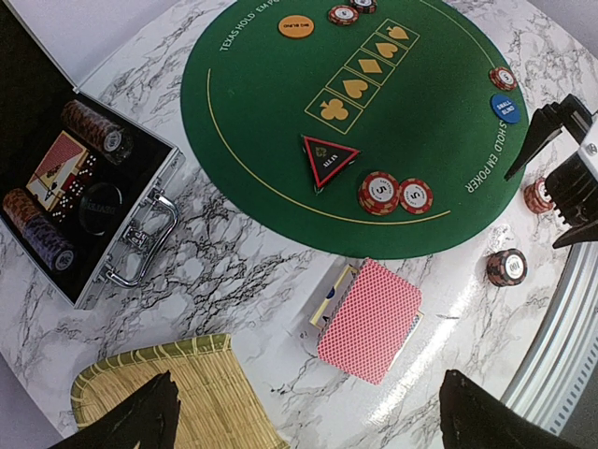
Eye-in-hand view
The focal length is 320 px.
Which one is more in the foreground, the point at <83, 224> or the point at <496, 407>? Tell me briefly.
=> The point at <496, 407>.
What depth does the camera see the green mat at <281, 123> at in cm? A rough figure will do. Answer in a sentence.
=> I'd say 34 centimetres.
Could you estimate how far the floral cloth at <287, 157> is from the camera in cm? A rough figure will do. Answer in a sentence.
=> I'd need a view that shows the floral cloth, and this one doesn't.
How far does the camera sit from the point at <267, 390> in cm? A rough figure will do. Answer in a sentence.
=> Its depth is about 28 centimetres.
